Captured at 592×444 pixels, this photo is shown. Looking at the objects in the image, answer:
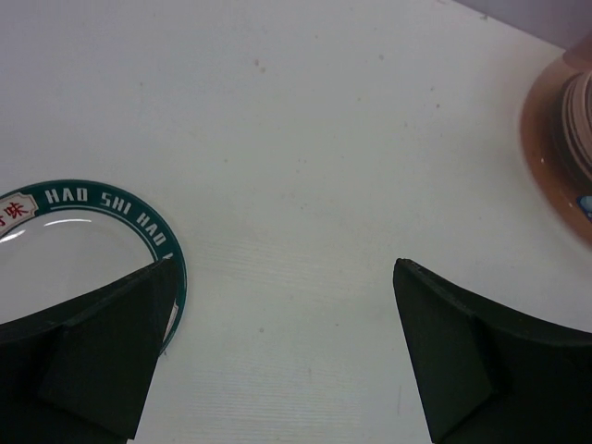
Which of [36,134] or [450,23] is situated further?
[450,23]

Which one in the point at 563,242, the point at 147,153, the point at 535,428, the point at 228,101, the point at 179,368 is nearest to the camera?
the point at 535,428

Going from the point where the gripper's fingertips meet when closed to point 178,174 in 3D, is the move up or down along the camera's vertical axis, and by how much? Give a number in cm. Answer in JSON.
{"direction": "up", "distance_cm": 7.2}

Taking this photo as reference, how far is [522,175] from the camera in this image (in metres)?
0.536

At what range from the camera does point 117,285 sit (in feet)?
0.363

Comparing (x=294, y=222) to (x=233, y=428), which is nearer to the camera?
(x=233, y=428)

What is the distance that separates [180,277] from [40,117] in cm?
21.1

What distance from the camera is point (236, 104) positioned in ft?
1.376

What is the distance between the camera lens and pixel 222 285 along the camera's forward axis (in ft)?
1.220

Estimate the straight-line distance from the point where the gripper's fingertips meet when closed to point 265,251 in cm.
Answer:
24.6

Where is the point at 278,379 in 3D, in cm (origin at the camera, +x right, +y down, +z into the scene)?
(-2.0, 15.6, 36.9)

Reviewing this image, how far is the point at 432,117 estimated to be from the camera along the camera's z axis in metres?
0.504

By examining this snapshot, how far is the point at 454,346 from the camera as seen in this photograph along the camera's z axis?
0.093 metres

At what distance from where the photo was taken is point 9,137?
13.41 inches

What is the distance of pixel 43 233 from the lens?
0.327m

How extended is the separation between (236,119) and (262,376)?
0.281 m

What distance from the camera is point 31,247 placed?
0.322 meters

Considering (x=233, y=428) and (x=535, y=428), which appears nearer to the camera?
(x=535, y=428)

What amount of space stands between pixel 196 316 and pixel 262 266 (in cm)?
8.4

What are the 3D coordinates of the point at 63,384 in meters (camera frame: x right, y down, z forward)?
(-0.052, 0.035, 0.078)

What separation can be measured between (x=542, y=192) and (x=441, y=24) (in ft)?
0.985

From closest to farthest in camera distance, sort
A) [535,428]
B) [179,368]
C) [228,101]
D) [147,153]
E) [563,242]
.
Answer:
1. [535,428]
2. [179,368]
3. [147,153]
4. [228,101]
5. [563,242]

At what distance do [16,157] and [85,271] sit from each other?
0.128 m

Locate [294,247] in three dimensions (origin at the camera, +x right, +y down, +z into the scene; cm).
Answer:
(-0.5, 2.3, 40.5)

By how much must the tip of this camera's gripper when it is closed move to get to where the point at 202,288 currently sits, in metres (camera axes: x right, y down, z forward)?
(-0.092, 0.046, 0.216)

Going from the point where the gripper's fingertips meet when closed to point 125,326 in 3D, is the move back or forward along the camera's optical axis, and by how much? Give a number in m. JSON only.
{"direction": "back", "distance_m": 0.044}

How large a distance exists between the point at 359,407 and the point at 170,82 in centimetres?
41.3
